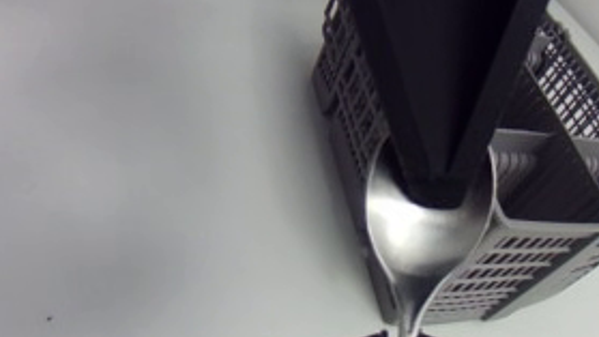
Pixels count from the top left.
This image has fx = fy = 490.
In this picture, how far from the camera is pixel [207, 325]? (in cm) 23.9
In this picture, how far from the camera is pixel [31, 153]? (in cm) 27.3
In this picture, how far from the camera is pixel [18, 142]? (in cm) 27.6
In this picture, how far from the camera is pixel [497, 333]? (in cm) 27.4
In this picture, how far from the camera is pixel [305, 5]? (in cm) 44.5
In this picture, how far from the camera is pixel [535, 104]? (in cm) 24.9
